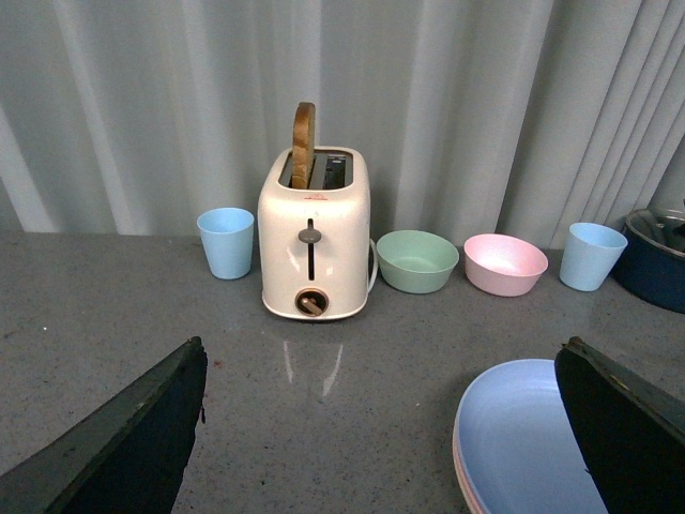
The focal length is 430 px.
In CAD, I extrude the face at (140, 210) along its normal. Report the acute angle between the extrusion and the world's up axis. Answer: ~85 deg
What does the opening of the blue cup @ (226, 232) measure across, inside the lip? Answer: ~8 centimeters
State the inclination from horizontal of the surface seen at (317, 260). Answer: ~89 deg
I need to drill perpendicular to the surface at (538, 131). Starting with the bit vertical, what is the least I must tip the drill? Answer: ~85 deg
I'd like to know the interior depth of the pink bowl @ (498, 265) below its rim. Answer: ~4 centimeters
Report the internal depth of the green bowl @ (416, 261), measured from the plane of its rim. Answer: ~4 centimeters
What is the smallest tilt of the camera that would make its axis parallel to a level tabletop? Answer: ~30 deg
